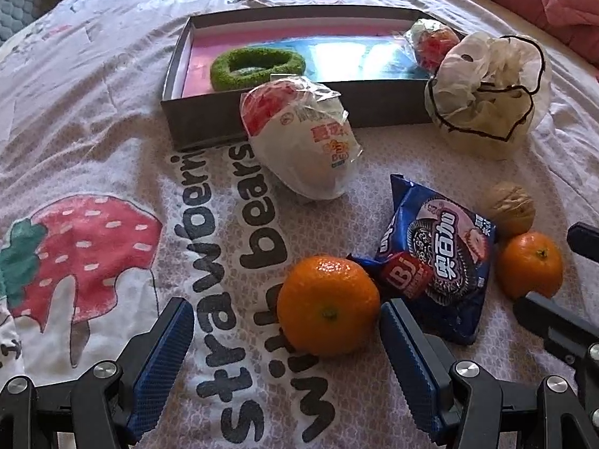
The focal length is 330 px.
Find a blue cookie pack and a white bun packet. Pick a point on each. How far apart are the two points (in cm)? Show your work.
Blue cookie pack: at (435, 247), depth ≈ 13.2 cm
White bun packet: at (293, 119), depth ≈ 14.4 cm
Offset across the image ≈ 8.3 cm
Depth offset = 14.4 − 13.2 = 1.2 cm
Distance = √(offset across the image² + depth offset²) = √(8.3² + 1.2²) = 8.4 cm
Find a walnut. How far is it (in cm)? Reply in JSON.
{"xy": [506, 203], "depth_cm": 14.6}
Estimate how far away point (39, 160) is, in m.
0.201
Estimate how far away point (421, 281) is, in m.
0.123
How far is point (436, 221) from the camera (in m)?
0.139
